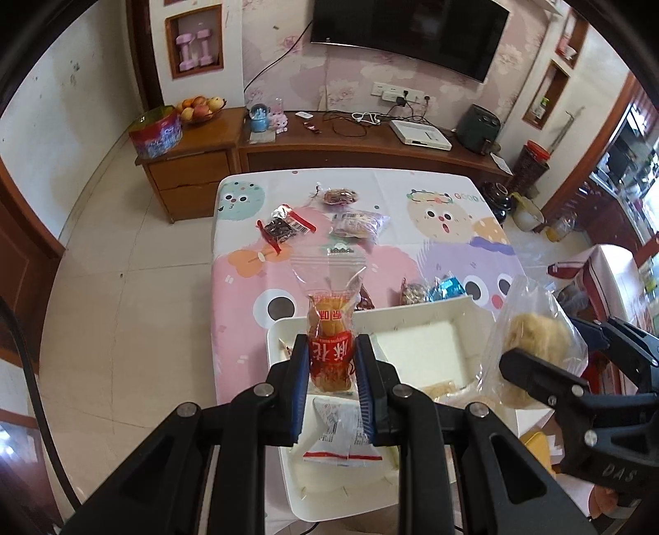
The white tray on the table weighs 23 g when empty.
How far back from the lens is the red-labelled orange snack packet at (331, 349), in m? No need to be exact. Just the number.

0.11

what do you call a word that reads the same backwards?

a palindrome

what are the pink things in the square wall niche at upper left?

a pair of dumbbells

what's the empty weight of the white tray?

The white tray weighs 23 g when empty.

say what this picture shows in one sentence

A black gripper holds a clear snack packet with a red label over a white tray on a table in a home living area.

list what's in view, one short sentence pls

A black two-jaw gripper, snack packets, a white tray, a table with a cartoon-print cloth, wooden cabinets, a bowl of fruit and a TV.

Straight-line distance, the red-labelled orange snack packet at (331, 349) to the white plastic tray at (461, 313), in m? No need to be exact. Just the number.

0.34

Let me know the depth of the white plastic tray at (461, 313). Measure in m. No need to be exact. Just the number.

0.37

